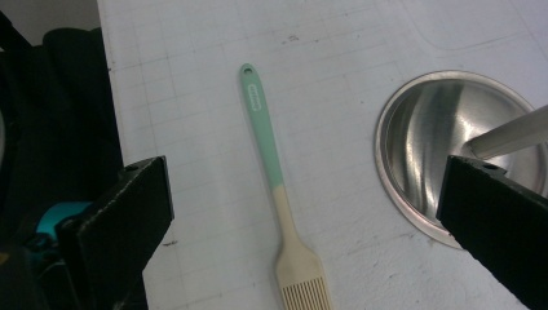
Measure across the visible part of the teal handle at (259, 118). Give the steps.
Physical size ~ 10.8 cm
Endpoints: (246, 63), (276, 185)
Size in the image = sqrt((276 - 246)**2 + (185 - 63)**2) = 126 px
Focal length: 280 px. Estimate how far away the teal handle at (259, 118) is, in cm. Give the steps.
Depth = focal length * physical size / size in the image = 280 * 10.8 / 126 = 24.0 cm
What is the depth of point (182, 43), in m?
0.248
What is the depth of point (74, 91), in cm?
36.0
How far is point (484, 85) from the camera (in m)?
0.237
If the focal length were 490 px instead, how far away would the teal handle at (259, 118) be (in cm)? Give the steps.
Depth = focal length * physical size / size in the image = 490 * 10.8 / 126 = 42.0 cm
